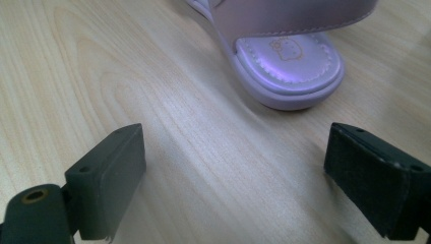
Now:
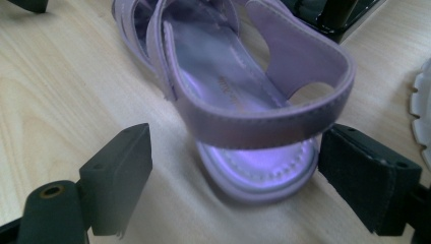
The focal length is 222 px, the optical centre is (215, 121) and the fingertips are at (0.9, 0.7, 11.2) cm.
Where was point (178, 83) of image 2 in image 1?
out of view
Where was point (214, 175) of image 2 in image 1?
[248, 82]
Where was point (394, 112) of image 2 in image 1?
[421, 53]
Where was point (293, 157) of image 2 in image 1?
[321, 66]
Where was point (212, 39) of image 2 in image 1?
out of view
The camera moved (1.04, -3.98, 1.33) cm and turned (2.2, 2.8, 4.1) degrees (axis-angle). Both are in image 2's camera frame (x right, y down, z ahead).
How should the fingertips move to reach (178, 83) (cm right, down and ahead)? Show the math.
Same point in image 1: out of view, so can't triangulate
Depth by eye ≈ 7.3 cm
Right of the camera = (x - centre x) · depth / focal length = (178 - 215) · 7.3 / 222 = -1.2 cm
Down from the camera = (y - centre y) · depth / focal length = (83 - 121) · 7.3 / 222 = -1.2 cm
Offset = (right, down, depth) - fingertips = (-1.2, -1.2, 7.3) - (0.9, 0.7, 11.2) = (-2.1, -1.9, -3.9) cm
Would closing now pinch that exact spot? no
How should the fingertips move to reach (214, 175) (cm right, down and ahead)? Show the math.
Same point in image 1: (248, 82)
Lens distortion: small
Corrected for the turn = (248, 82) rotated by (-2.2, -2.8, -4.1) degrees = (234, 89)
Disparity in y = 89 - 175 = -86 px
Pixels from centre = 89 - 121 = -32 px
Depth = (focal length · move down - pixels from centre · move ahead) / disparity = (222 · (-3.98) - (-32) · 1.33) / (-86) = (-883.56 - (-42.56)) / (-86) = -841 / (-86) = 9.8 cm
Right of the camera = (x - centre x) · depth / focal length = (214 - 215) · 9.8 / 222 = 0.0 cm
Down from the camera = (y - centre y) · depth / focal length = (175 - 121) · 9.8 / 222 = 2.4 cm
Offset = (right, down, depth) - fingertips = (0.0, 2.4, 9.8) - (0.9, 0.7, 11.2) = (-0.9, 1.7, -1.4) cm
Would closing now pinch that exact spot? maybe
